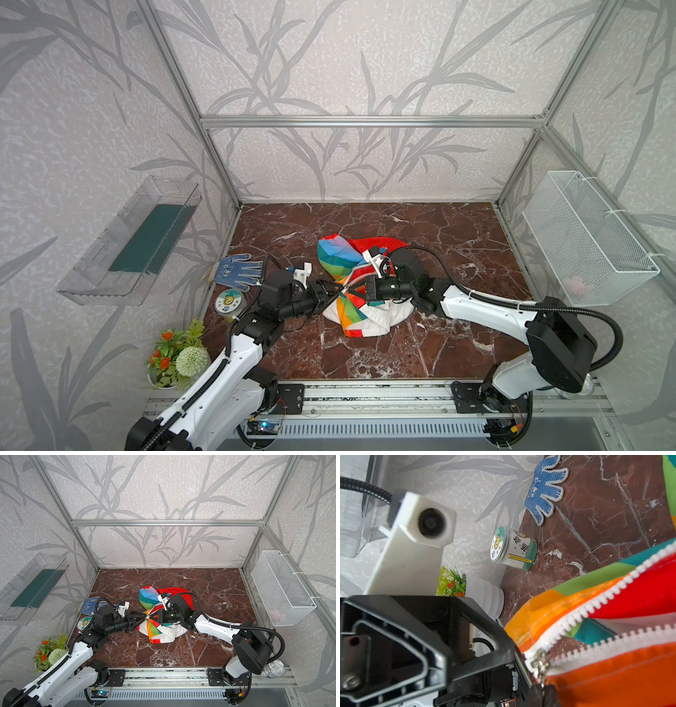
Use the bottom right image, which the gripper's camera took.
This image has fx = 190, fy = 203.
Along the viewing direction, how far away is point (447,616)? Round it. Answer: Estimated at 7 inches.
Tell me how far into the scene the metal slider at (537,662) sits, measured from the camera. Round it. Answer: Looks like 4 inches.
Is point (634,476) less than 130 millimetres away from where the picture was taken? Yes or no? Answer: No.
